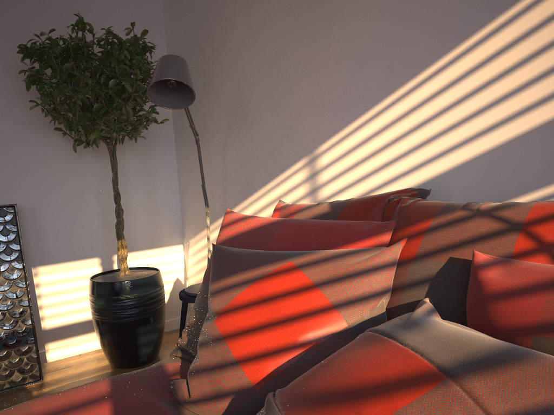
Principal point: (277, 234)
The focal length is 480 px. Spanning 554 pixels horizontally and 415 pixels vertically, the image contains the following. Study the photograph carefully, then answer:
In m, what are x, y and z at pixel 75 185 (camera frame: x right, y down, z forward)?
(-1.28, -0.31, 3.04)

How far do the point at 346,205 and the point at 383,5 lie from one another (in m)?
0.76

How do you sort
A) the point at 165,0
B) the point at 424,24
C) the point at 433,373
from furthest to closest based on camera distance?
the point at 165,0 → the point at 424,24 → the point at 433,373

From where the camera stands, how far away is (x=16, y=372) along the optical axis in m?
2.67

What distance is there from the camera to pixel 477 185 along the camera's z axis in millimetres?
1564

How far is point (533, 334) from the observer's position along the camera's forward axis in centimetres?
86

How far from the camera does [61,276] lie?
3.04 metres

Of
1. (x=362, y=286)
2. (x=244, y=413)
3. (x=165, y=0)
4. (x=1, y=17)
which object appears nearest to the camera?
(x=244, y=413)

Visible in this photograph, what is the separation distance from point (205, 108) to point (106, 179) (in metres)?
0.82

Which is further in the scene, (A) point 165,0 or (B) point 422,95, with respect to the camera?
(A) point 165,0

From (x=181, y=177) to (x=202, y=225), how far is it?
0.42m

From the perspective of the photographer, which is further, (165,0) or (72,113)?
(165,0)

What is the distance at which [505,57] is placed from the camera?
144 centimetres

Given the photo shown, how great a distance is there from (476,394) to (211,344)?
776 millimetres

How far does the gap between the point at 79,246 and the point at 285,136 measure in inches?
63.0

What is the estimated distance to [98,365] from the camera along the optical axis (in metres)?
2.92

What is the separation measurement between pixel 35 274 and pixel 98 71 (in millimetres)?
1299

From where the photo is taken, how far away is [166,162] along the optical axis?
3.39 metres

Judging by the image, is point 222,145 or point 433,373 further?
point 222,145

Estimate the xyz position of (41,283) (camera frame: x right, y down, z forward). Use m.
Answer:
(-1.46, 0.31, 2.97)

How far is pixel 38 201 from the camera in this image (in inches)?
115

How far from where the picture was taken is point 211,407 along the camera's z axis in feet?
3.86

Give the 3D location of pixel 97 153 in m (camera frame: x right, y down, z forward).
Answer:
(-1.17, -0.52, 3.11)
